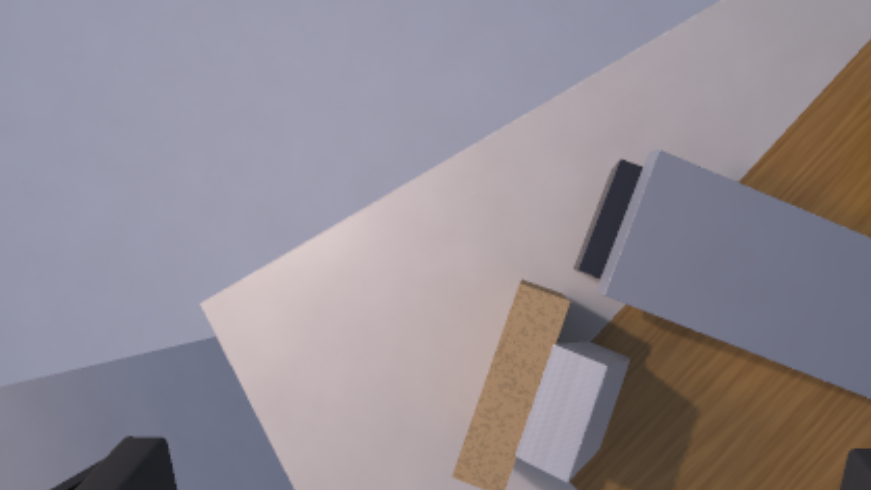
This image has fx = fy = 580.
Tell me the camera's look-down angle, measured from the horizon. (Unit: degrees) about 80°
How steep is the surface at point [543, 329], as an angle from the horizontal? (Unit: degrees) about 0°
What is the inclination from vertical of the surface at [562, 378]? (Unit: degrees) about 72°
